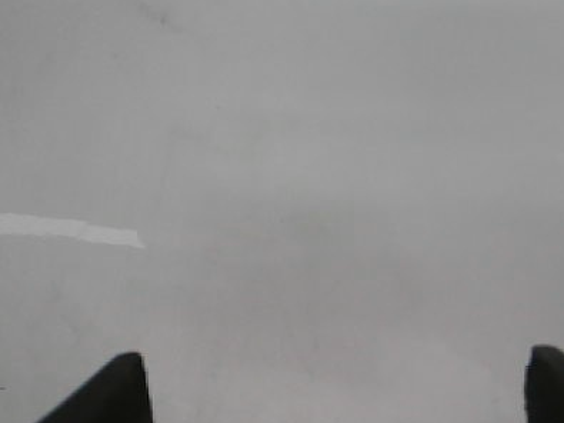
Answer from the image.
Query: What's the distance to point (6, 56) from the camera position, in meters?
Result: 0.269 meters, roughly.
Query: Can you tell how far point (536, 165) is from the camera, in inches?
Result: Looks like 8.3 inches.
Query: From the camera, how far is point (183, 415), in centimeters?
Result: I'd say 25.8 centimeters.
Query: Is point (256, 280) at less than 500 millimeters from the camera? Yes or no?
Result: Yes
